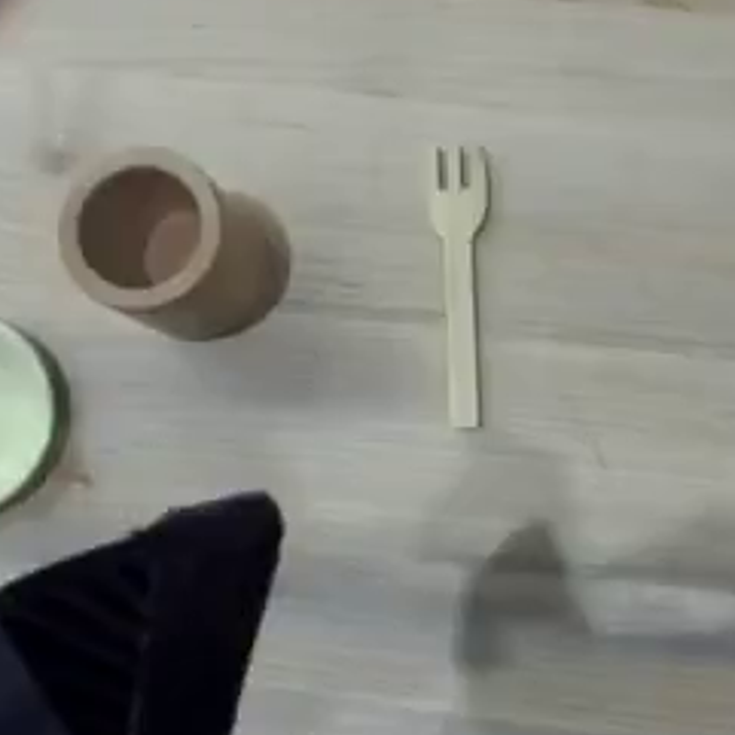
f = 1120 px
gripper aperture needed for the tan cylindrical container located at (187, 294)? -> 2.1in or so.
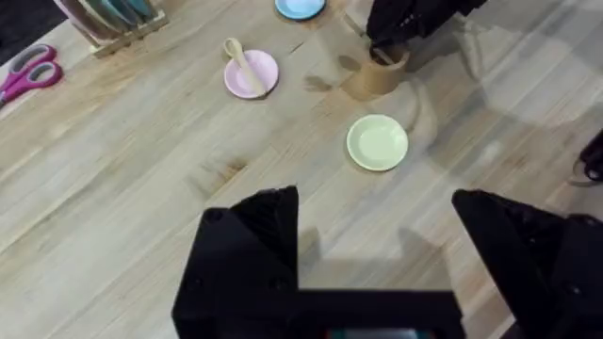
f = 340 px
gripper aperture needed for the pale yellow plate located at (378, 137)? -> 3.1in or so.
